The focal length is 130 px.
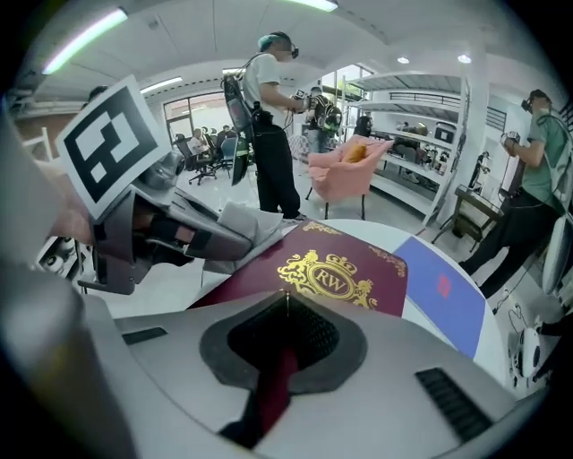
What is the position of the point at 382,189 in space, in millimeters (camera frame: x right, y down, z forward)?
(1431, -535, 1790)

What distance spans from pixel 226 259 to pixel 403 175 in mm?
2979

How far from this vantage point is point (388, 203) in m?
1.73

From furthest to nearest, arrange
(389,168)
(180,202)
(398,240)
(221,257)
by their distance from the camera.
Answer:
(389,168), (398,240), (221,257), (180,202)

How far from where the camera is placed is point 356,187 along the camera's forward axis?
1205 mm

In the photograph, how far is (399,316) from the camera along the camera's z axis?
8.8 cm

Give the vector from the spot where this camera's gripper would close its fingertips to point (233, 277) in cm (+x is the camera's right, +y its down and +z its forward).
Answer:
(-5.1, 0.2, 2.5)

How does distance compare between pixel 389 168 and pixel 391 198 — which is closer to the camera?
pixel 391 198

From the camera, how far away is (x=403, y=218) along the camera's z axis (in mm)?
1425

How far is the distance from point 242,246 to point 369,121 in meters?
2.27

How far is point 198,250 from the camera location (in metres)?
0.11

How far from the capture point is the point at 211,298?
0.11 metres

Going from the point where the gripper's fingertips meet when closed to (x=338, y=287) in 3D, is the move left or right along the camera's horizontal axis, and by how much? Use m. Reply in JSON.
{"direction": "right", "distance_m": 0.055}

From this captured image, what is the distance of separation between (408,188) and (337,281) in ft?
8.66

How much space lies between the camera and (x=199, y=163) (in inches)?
102.81

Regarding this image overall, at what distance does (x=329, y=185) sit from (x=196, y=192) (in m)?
2.44

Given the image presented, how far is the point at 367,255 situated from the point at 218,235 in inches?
6.49

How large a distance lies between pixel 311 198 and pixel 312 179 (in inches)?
16.62

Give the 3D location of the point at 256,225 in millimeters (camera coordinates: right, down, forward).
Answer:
(-37, 1, 152)

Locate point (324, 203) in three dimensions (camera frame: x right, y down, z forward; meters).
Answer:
(0.459, -0.266, 1.687)

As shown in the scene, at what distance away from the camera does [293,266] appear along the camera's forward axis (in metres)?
0.14

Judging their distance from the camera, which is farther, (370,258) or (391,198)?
(391,198)

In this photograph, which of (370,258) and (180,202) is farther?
(370,258)

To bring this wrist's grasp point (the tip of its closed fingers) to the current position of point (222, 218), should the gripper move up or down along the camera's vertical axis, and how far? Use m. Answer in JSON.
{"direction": "up", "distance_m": 0.060}

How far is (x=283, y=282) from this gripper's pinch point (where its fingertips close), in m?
0.02

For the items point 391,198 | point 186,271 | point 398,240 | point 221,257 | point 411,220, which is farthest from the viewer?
point 391,198

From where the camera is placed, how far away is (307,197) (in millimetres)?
1762
